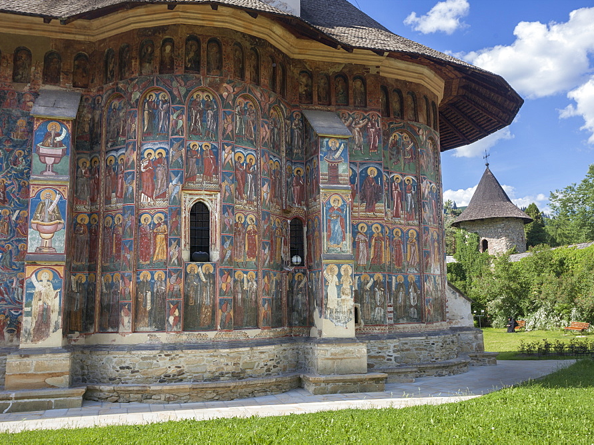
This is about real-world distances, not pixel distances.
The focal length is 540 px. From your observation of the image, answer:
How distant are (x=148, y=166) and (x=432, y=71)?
7.97m

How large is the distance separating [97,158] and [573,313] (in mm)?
22400

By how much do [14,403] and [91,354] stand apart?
5.31 ft

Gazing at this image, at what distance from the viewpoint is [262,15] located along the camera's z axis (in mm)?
10960

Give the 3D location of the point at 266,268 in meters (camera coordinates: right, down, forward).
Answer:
(-0.65, 0.97, 11.49)

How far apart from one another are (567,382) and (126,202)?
30.4 ft

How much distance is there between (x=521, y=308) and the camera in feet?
95.8

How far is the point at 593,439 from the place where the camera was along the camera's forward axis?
6.16m

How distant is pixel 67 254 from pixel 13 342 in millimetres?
2157

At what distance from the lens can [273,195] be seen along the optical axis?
11.9 metres

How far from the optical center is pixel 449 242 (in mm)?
52840

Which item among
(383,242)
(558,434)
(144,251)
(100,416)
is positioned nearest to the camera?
(558,434)

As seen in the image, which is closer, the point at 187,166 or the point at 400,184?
the point at 187,166

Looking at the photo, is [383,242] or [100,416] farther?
[383,242]

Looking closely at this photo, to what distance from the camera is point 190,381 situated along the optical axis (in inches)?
403

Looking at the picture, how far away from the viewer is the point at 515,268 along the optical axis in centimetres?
3066

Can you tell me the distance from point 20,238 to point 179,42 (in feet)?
17.0

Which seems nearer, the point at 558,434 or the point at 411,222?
the point at 558,434

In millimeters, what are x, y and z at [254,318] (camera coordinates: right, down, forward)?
(-878, 1969, 11116)

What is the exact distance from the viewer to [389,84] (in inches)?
551

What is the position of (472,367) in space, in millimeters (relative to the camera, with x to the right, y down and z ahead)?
(4738, 3918, 14603)

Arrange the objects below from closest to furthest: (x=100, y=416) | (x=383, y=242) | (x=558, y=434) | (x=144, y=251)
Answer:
(x=558, y=434) → (x=100, y=416) → (x=144, y=251) → (x=383, y=242)

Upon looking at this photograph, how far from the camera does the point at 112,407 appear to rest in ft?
31.3
